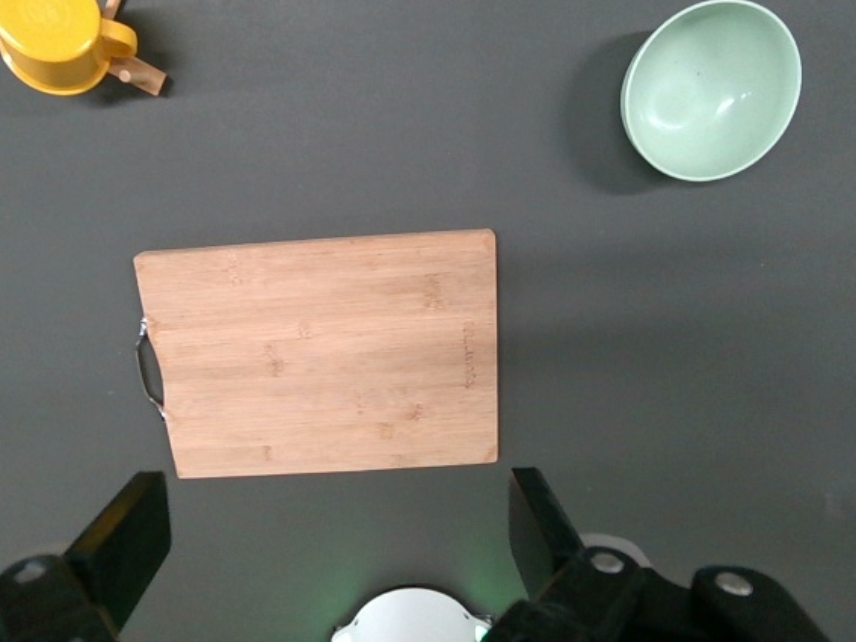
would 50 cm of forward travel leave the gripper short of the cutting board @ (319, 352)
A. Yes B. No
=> B
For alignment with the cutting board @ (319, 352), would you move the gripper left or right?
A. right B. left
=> B
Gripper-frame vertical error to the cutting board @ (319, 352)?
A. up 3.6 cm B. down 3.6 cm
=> B
